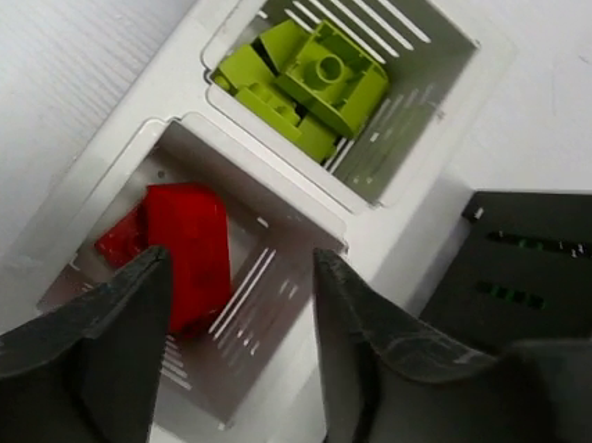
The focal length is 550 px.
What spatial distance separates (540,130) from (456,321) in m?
0.16

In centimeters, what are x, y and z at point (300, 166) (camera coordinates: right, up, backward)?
(0.1, 1.9, -18.6)

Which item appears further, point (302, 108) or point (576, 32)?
point (576, 32)

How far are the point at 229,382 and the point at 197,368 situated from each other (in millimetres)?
27

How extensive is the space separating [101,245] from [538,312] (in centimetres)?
20.7

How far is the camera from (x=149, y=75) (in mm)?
170

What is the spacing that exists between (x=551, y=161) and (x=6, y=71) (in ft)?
1.14

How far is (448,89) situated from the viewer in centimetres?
20.6

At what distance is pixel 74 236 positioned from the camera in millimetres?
165

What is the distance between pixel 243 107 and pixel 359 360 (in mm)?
119

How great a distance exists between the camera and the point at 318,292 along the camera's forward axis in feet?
0.43

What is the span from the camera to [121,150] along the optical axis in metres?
0.17

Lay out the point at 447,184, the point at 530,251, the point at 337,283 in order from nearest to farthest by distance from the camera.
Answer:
the point at 337,283 → the point at 530,251 → the point at 447,184

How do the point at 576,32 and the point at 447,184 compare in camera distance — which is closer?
the point at 447,184

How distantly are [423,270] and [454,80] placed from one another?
17.3 centimetres

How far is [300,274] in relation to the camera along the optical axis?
0.686 ft

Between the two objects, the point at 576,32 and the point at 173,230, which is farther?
the point at 576,32

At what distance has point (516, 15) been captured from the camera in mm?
366

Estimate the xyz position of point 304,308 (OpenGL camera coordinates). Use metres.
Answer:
(0.003, -0.030, -0.190)

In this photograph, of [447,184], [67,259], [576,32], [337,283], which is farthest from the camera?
[576,32]

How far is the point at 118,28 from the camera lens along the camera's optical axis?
28.6cm

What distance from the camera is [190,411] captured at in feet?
0.59

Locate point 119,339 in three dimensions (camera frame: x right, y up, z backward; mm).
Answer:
(-31, -21, -96)
